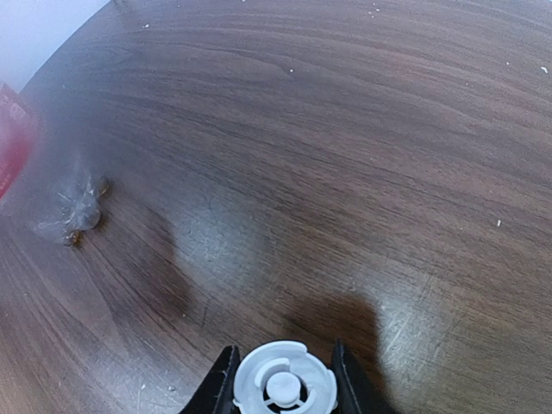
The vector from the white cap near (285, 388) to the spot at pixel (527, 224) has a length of 12.1 cm.
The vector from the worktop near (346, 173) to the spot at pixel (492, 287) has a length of 8.3 cm.
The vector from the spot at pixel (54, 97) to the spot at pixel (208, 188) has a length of 33.6 cm.
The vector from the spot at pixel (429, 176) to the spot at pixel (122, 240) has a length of 16.5 cm.
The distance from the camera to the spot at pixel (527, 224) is 9.9 cm.
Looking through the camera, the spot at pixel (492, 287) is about 9.4 cm away.
